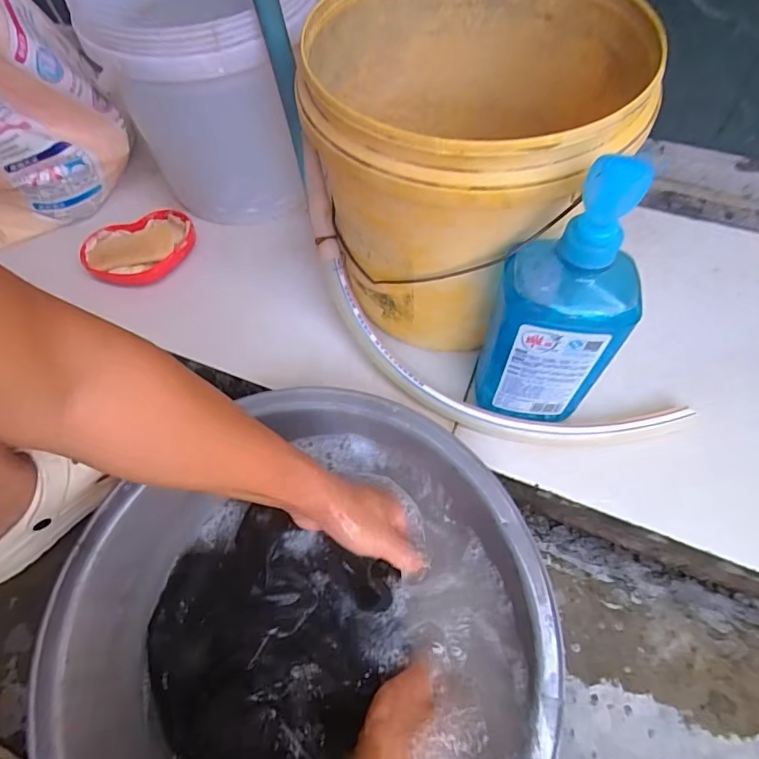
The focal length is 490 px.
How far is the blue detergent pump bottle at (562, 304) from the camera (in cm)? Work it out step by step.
Endpoints: (612, 155), (535, 421)
Actual size ≈ 20.8 cm
Size in the image = √((612 - 535)² + (421 - 155)²) = 277 px
Depth = focal length × actual size / size in the image = 490 × 20.8 / 277 = 36.8 cm
